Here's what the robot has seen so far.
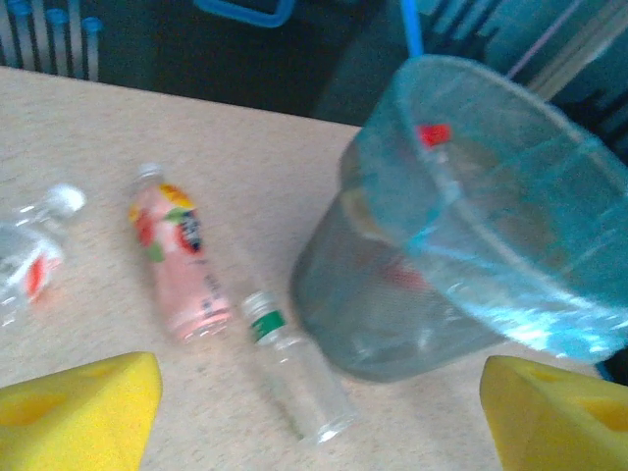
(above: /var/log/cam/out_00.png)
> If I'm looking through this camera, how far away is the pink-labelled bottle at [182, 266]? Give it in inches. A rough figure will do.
15 inches.
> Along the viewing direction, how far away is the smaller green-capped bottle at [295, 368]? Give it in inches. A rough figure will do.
About 15 inches from the camera.
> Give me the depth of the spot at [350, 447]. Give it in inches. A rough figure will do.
The camera is 16 inches from the spot at [350, 447].
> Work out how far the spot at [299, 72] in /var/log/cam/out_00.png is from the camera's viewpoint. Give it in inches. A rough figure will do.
I'd estimate 24 inches.
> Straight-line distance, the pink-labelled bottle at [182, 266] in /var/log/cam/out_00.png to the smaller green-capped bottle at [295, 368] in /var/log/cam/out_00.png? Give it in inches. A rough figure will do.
Roughly 6 inches in a straight line.
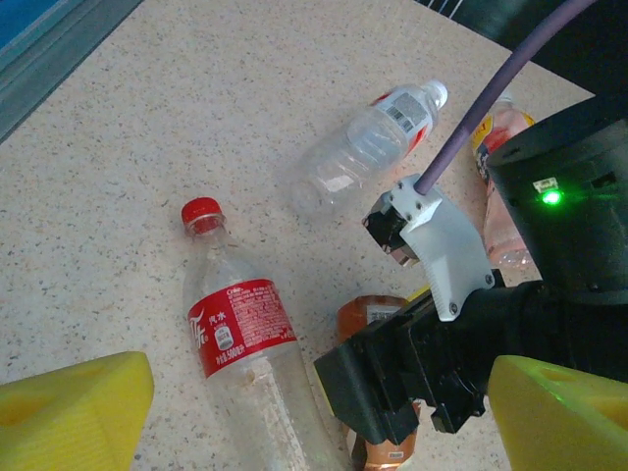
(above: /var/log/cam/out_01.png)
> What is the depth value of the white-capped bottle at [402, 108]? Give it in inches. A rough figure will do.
Roughly 14 inches from the viewpoint.
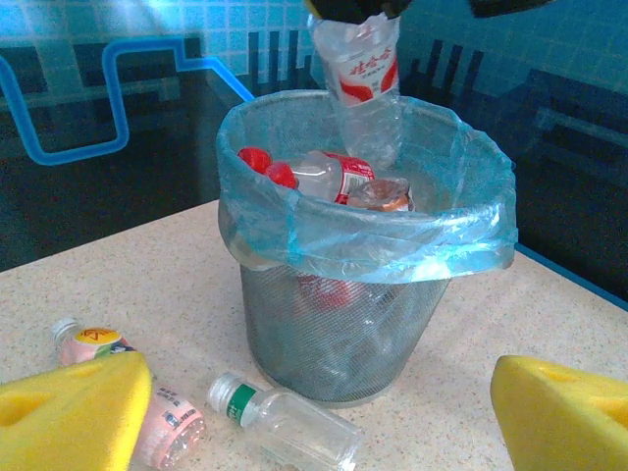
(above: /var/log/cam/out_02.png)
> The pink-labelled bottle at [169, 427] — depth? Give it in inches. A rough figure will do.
The pink-labelled bottle at [169, 427] sits about 14 inches away.
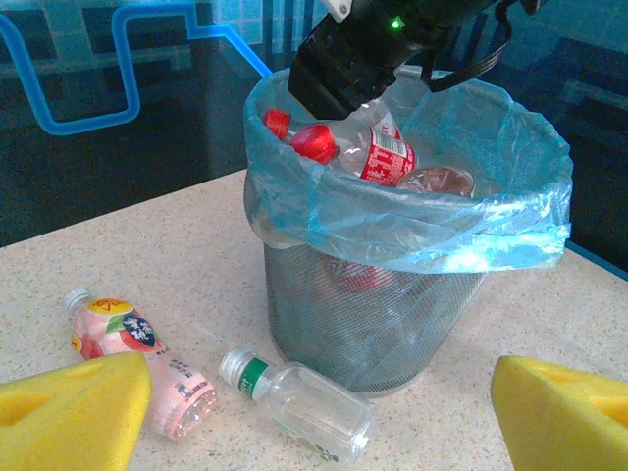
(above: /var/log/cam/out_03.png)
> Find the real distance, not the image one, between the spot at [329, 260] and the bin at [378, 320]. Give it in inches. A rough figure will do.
Somewhere around 3 inches.
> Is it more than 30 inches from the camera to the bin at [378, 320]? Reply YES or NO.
NO.
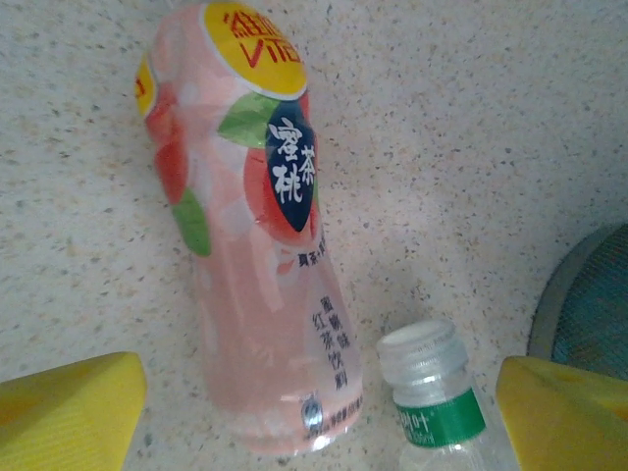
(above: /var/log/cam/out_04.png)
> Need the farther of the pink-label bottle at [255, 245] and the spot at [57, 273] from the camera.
My answer is the spot at [57, 273].
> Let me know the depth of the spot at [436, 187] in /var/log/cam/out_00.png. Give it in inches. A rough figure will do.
Estimated at 9 inches.
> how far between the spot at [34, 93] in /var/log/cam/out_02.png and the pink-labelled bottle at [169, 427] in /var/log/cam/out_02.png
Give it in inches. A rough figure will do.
Estimated: 17 inches.
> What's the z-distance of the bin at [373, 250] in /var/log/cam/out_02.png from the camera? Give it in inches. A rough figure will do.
10 inches.
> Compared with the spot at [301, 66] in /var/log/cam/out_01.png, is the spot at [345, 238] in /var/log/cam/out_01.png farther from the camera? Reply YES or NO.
NO.
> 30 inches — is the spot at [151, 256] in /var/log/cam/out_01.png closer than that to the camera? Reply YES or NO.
YES.
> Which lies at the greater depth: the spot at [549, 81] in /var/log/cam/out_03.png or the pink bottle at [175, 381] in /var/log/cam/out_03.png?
The more distant is the spot at [549, 81] in /var/log/cam/out_03.png.
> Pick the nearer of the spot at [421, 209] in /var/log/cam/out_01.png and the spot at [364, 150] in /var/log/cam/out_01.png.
the spot at [421, 209] in /var/log/cam/out_01.png
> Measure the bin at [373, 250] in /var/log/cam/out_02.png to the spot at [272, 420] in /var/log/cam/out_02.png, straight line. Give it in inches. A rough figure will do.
It comes to 9 inches.
